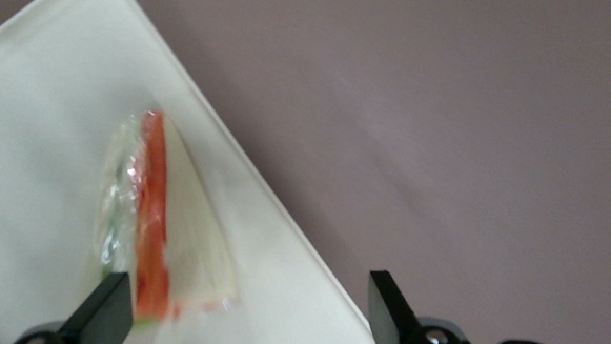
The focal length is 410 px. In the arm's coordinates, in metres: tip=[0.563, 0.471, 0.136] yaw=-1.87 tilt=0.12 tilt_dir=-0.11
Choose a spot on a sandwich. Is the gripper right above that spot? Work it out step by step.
Sandwich: at (161, 220)
Spot straight below the gripper: (271, 206)
Error right in the picture ≈ -0.067 m
Error up in the picture ≈ 0.000 m
Picture right, in the arm's axes = (cos(yaw), sin(yaw)) = (cos(-1.87), sin(-1.87)) = (-0.295, -0.956)
Picture up, in the arm's axes = (-sin(yaw), cos(yaw)) = (0.956, -0.295)
Move = error right * picture right + error up * picture up = -0.067 * (-0.295, -0.956) + 0.000 * (0.956, -0.295) = (0.020, 0.064) m
Target = tip + move = (0.563, 0.471) + (0.020, 0.064) = (0.583, 0.535) m
Distance to move = sqrt(0.020^2 + 0.064^2) = 0.067 m
Lined up (within 0.02 m)? 0.067 >= 0.02, so no
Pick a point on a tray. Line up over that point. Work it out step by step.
Tray: at (33, 146)
Spot straight below the gripper: (271, 206)
Error right in the picture ≈ -0.176 m
Error up in the picture ≈ 0.047 m
Picture right, in the arm's axes = (cos(yaw), sin(yaw)) = (cos(-1.87), sin(-1.87)) = (-0.295, -0.956)
Picture up, in the arm's axes = (-sin(yaw), cos(yaw)) = (0.956, -0.295)
Move = error right * picture right + error up * picture up = -0.176 * (-0.295, -0.956) + 0.047 * (0.956, -0.295) = (0.097, 0.154) m
Target = tip + move = (0.563, 0.471) + (0.097, 0.154) = (0.660, 0.625) m
Distance to move = sqrt(0.097^2 + 0.154^2) = 0.182 m
Already lined up (within 0.02 m)? 0.182 >= 0.02, so no
